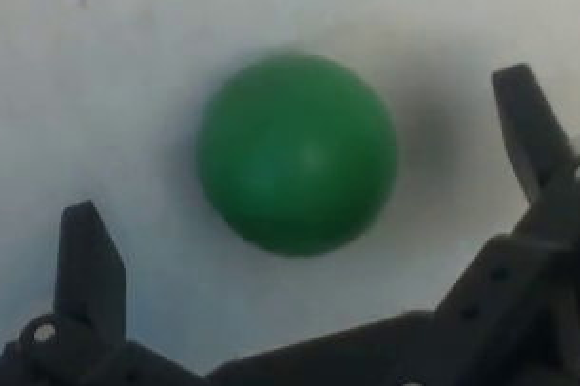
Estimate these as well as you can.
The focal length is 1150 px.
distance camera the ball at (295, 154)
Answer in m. I'd say 0.24 metres.
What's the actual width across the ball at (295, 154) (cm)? Roughly 4 centimetres.
